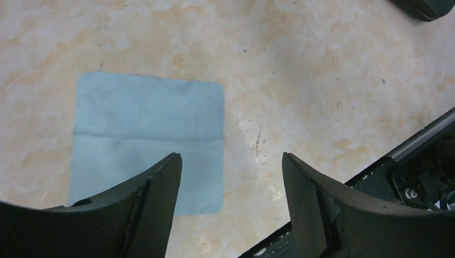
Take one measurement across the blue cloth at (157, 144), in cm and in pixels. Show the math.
Real size ~ 13.8 cm
Endpoints: (73, 138), (222, 150)
Size in pixels = sqrt((222 - 73)**2 + (150 - 138)**2) = 149 px
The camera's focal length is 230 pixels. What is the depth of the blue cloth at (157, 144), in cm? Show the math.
Distance from the camera = focal length * real size / size in pixels = 230 * 13.8 / 149 = 21.3 cm
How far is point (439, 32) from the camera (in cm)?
33.9
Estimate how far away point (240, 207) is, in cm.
24.4
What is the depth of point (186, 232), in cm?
22.8
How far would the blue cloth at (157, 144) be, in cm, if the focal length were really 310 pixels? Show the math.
Distance from the camera = focal length * real size / size in pixels = 310 * 13.8 / 149 = 28.7 cm
